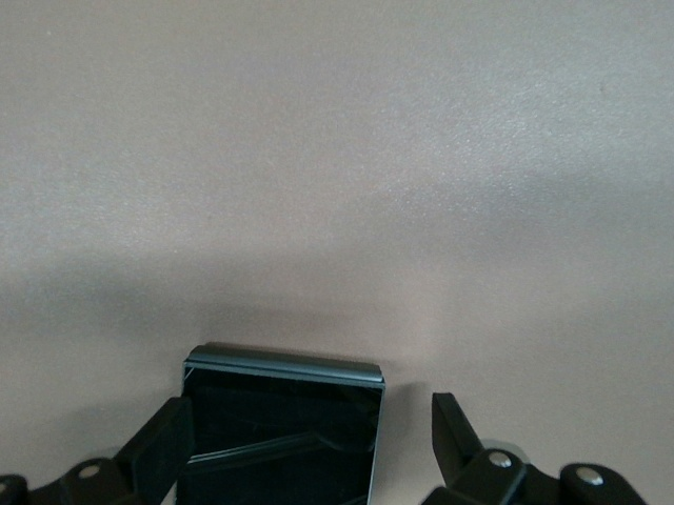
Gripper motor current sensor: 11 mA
**Question:** Does pixel (560,369) lie beyond 20 cm of the camera? Return JSON.
**Answer:** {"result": false}

**Question:** Give me the depth of pixel (67,440). Report lengths in centimeters. Return JSON.
**Answer:** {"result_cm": 15.8}

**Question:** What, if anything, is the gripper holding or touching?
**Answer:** The left finger appears to be against a dark, glossy rectangular object, while the right finger is clear of it.

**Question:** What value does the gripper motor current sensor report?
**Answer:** The gripper motor current sensor reports 11 mA.

**Question:** So how far is pixel (67,440) from the phone @ (282,426)? Report lengths in centimeters. Return JSON.
**Answer:** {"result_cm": 8.8}

**Question:** How far is pixel (340,355) from me, looking through this camera? Report lengths in centimeters. Return JSON.
**Answer:** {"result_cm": 15.7}

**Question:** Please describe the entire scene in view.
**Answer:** A plain, light grey surface with a slight sheen fills most of the view. At the bottom, a dark, glossy rectangular object with a thin rim lies between two black gripper fingers fitted with silver-coloured screws. Soft shadows and faint highlights fall across the surface.

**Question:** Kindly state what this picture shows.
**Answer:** The picture shows a dark, shiny rectangular object between two black gripper fingers on a plain, light grey surface.

